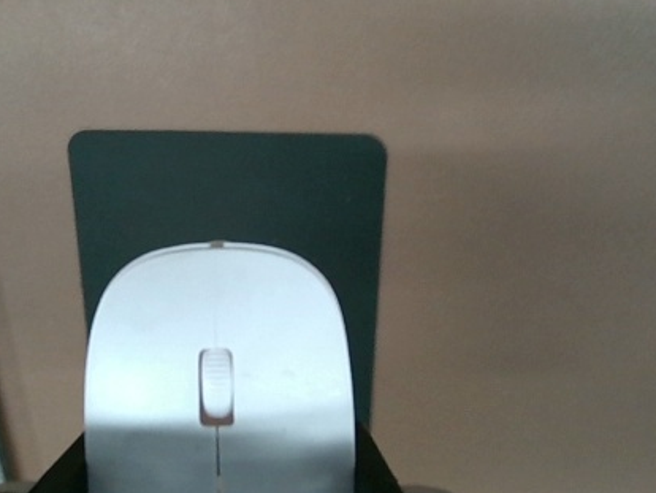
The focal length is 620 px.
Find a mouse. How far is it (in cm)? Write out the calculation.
Position in the image: (221, 443)
Edges: (86, 424), (354, 424)
Size in the image = 354 - 86 = 268 px
Physical size ~ 5.6 cm
Depth = focal length * physical size / size in the image = 620 * 5.6 / 268 = 13.0 cm
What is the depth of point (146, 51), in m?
0.30
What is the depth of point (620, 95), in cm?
28.1
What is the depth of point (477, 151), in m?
0.30
